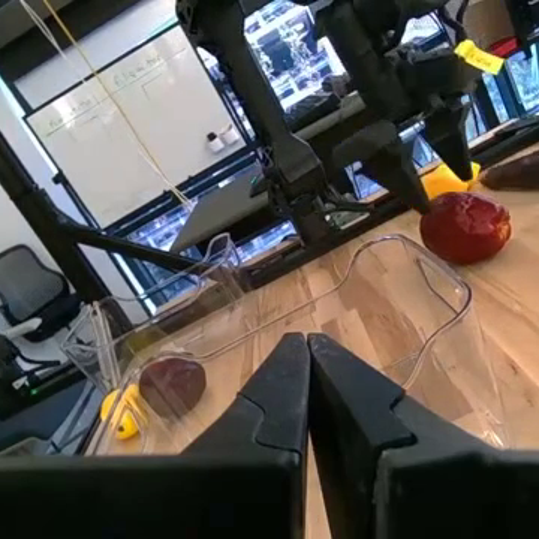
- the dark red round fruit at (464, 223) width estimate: 8.7 cm
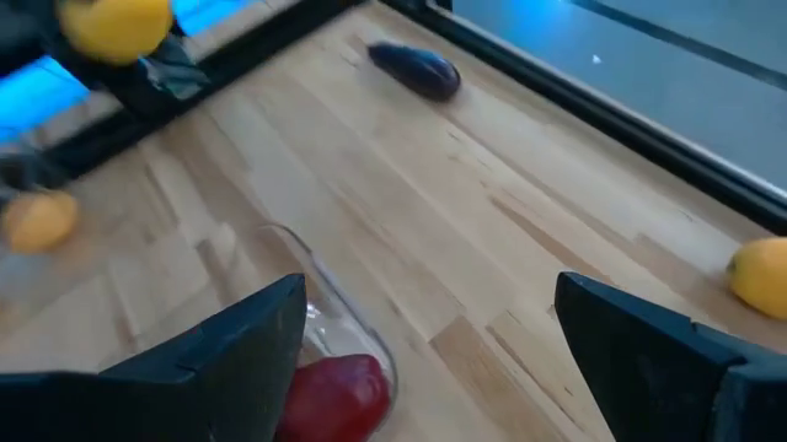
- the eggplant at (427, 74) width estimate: 4.5 cm
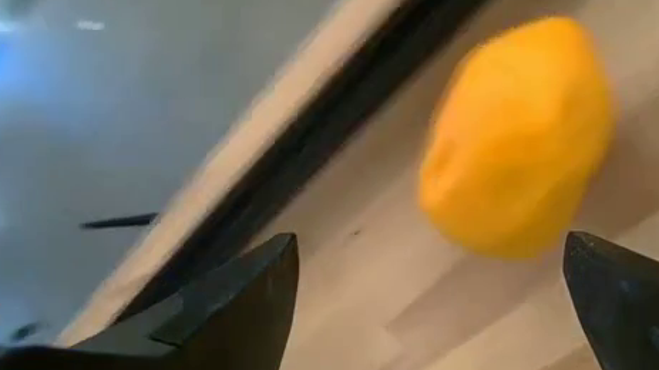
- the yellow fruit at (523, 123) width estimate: 4.8 cm
